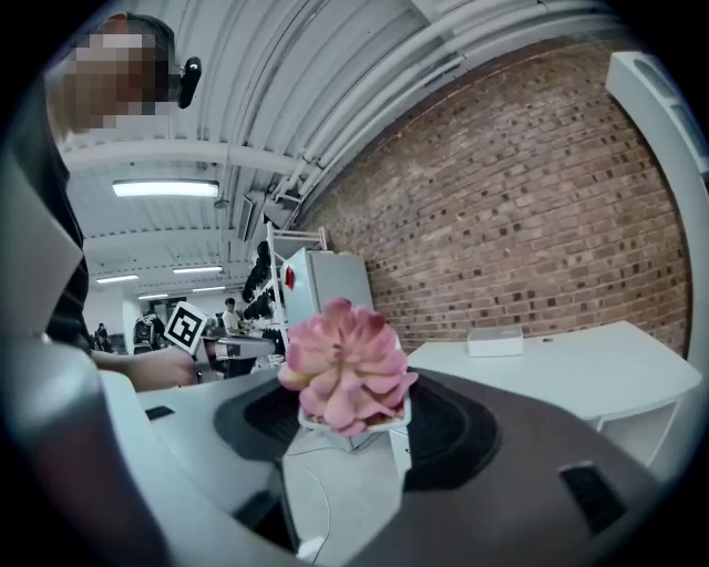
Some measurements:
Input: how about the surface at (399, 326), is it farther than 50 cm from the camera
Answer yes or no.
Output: Yes.
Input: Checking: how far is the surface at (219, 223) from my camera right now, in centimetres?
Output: ~223.4 cm.
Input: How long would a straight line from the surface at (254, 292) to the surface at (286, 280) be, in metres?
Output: ~1.914 m.
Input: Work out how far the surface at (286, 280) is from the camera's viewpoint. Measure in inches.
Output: ~46.9 in.
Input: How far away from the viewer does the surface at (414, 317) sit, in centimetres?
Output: ~117.0 cm.
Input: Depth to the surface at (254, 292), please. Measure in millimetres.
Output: ~2630 mm.
